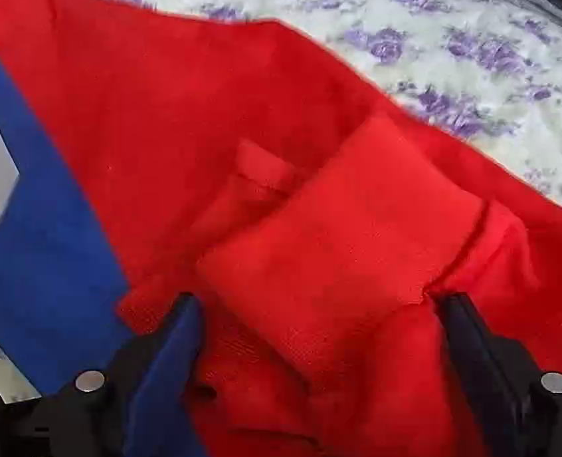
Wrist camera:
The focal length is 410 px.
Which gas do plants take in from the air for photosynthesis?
Carbon dioxide
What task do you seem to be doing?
I seem to be handling or folding a piece of clothing laid out on a bed.
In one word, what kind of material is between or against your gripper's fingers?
Fabric
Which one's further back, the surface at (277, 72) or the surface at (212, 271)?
It's the surface at (277, 72).
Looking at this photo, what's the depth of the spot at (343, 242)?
Approximately 10.7 centimetres.
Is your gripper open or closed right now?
My gripper is open, with its two fingers spread wide apart.
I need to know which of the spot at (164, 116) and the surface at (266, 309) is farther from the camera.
Farther: the spot at (164, 116)
